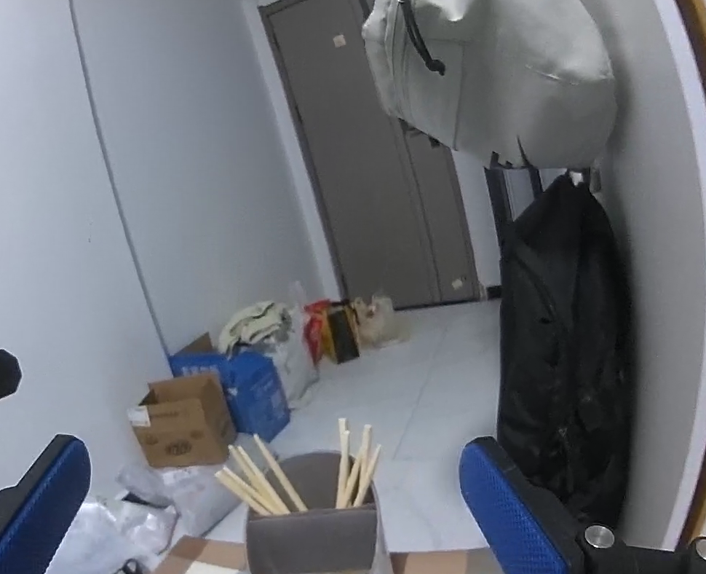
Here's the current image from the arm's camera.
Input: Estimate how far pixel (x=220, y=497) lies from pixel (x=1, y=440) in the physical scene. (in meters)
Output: 0.625
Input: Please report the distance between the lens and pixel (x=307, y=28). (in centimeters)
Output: 236.8
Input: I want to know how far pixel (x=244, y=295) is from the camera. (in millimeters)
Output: 1973
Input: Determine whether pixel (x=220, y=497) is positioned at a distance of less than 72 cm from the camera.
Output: no
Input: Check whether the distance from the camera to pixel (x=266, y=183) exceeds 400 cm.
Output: no
